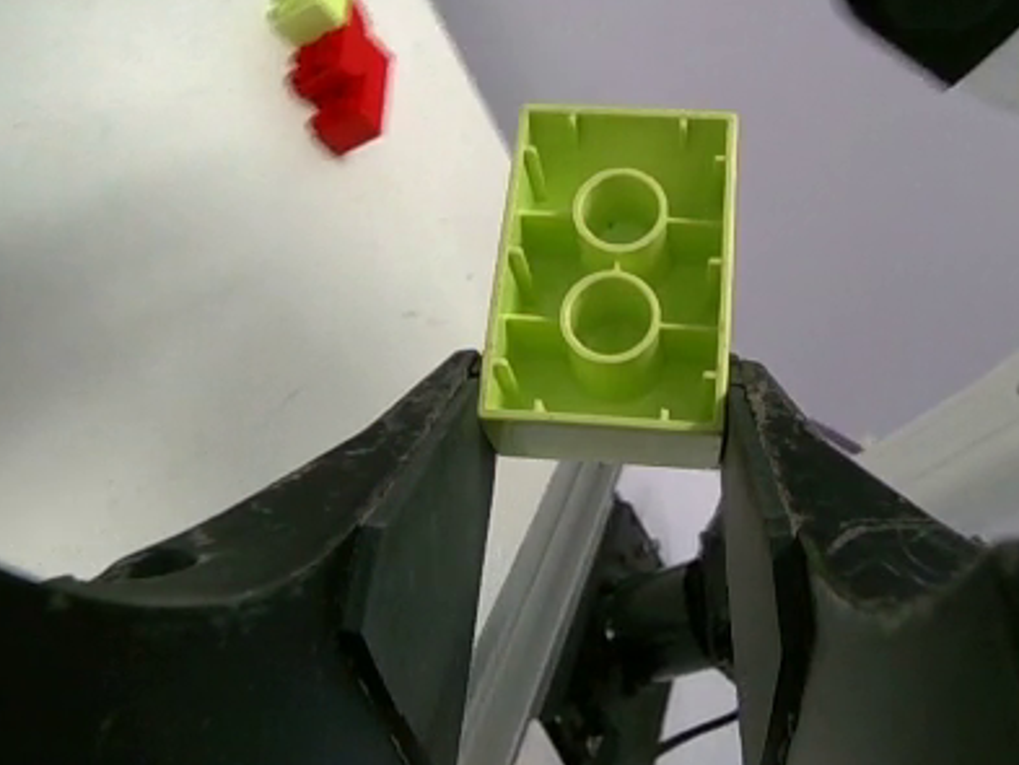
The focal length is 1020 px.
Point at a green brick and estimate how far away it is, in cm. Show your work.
Pixel: (608, 333)
Edge pixels: (600, 459), (621, 109)
Size in the image = √((621 - 600)² + (459 - 109)²) = 351 px
Real size ≈ 5.2 cm
Distance = focal length × real size / size in the image = 1020 × 5.2 / 351 = 15.1 cm
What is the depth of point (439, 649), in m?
0.104
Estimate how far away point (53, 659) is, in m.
0.044
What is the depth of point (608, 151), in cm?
15.7
